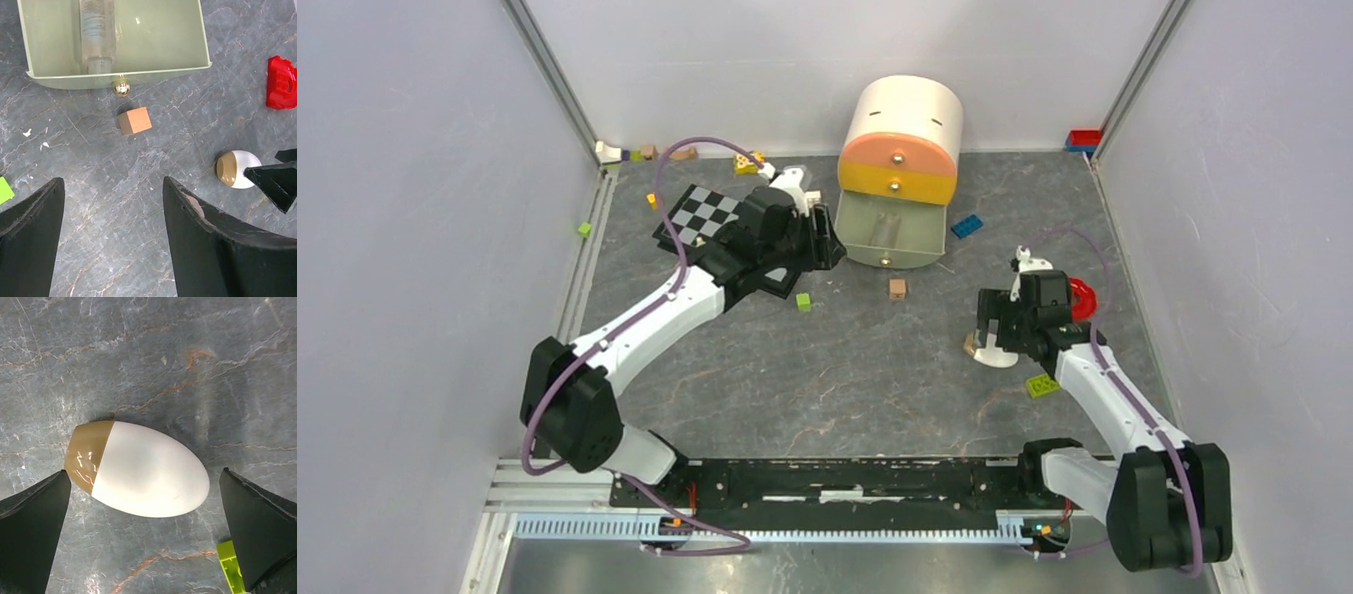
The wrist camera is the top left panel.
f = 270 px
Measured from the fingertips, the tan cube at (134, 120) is 20.1 cm away.
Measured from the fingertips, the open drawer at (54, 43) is 24.6 cm away.
